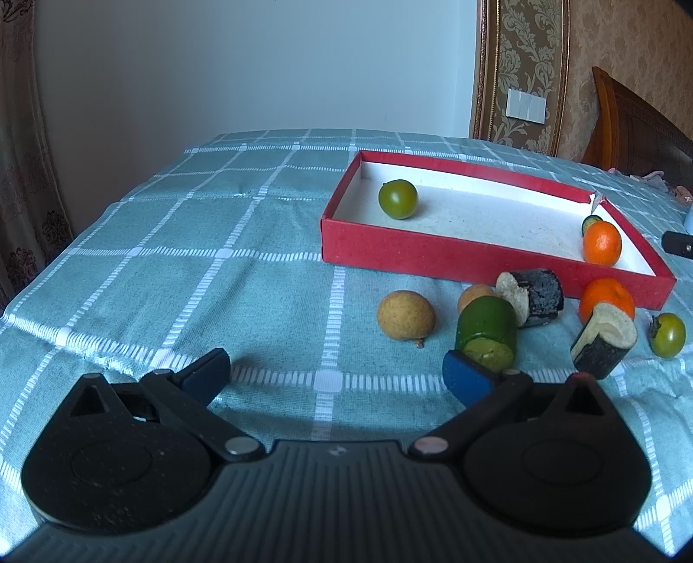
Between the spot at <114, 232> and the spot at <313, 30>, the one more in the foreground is the spot at <114, 232>.
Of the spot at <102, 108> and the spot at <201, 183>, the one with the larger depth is the spot at <102, 108>.
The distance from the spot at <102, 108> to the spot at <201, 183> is 625 millimetres.
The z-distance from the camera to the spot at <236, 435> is 65 millimetres.
